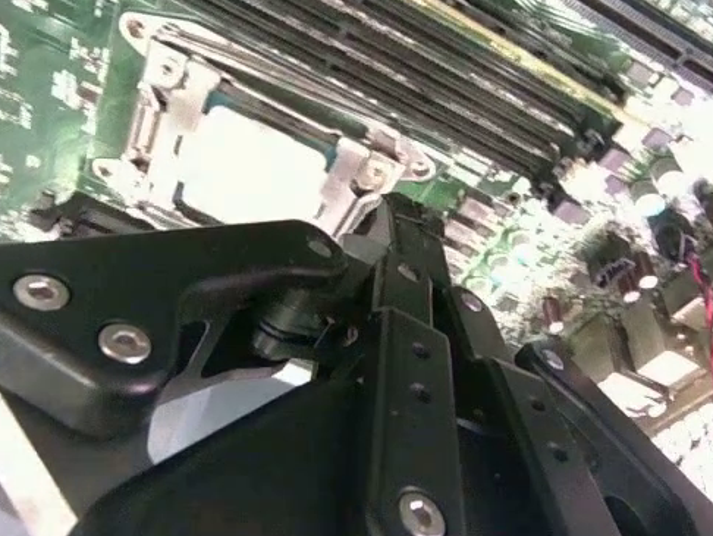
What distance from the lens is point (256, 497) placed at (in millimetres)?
64

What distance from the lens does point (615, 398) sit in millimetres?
206

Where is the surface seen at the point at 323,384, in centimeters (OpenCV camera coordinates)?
(-0.5, 1.7, 8.5)

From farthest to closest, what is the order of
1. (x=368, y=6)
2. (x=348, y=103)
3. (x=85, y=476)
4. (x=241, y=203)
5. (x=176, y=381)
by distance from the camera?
(x=241, y=203)
(x=348, y=103)
(x=368, y=6)
(x=176, y=381)
(x=85, y=476)

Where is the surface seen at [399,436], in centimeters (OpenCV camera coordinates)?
(0.5, 2.1, 7.2)

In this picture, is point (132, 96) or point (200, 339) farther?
point (132, 96)

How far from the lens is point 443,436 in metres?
0.075

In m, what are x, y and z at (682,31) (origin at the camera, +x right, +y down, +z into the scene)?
(0.081, -0.059, 0.142)

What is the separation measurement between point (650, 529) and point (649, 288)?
13.5 cm

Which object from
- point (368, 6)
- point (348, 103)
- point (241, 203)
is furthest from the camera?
point (241, 203)

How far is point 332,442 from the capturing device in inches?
2.98

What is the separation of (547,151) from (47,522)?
155 millimetres

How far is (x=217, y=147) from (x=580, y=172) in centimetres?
10.9

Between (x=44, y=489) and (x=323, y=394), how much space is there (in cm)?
3.6

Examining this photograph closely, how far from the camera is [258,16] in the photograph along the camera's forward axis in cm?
15.8

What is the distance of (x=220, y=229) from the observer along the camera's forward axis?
0.100 metres

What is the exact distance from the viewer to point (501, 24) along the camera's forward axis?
15.3 cm

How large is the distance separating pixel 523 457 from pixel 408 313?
0.035 metres

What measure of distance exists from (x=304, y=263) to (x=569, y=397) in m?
0.055

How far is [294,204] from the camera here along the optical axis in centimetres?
19.4

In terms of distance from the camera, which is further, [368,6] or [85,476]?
[368,6]

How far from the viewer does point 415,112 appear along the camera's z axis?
6.74 inches

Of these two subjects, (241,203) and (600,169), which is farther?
(241,203)
